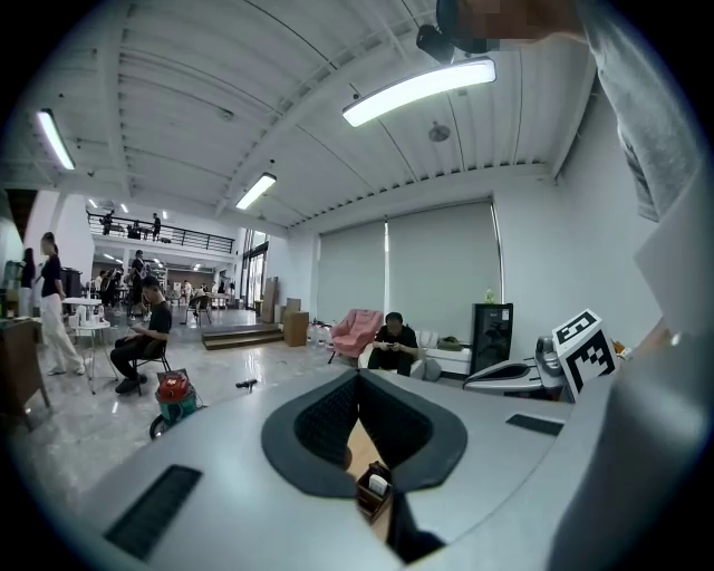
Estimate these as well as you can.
- depth difference (the spot at (x=216, y=170) farther than the spot at (x=507, y=349)): 0.50 m.
- depth difference (the spot at (x=324, y=180) farther than the spot at (x=490, y=241)): 0.40 m.
- depth difference (the spot at (x=336, y=162) farther than the spot at (x=256, y=154)): 0.41 m.
- the spot at (x=346, y=340) z distance from camera: 2.46 m.
- Euclidean distance the spot at (x=336, y=162) to the spot at (x=324, y=180): 0.46 m.
- direct distance the spot at (x=507, y=349)–the spot at (x=490, y=241): 1.50 m.
